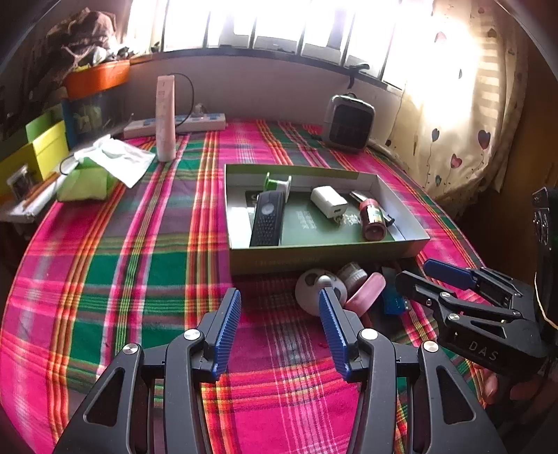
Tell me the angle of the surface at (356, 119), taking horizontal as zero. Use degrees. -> 83
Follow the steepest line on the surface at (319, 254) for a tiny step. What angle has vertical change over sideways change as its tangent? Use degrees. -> 89
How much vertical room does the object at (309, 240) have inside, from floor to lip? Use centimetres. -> 3.4
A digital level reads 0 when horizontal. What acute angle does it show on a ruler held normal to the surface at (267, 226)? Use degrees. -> 75
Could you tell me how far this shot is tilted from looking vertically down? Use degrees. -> 48
